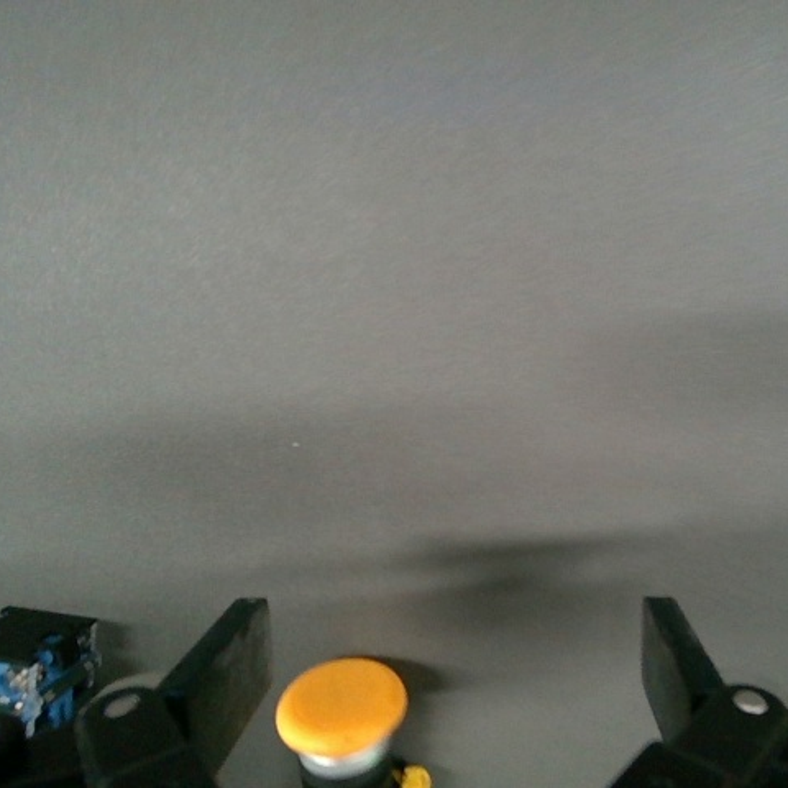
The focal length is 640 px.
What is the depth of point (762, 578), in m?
0.202
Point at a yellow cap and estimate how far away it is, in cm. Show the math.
Pixel: (343, 706)
Endpoints: (278, 708), (406, 708)
Apparent span = 406 - 278 = 128 px
True span ≈ 4.0 cm
Depth = focal length * true span / apparent span = 640 * 4.0 / 128 = 20.0 cm
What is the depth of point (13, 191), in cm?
19.4
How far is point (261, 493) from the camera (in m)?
0.208
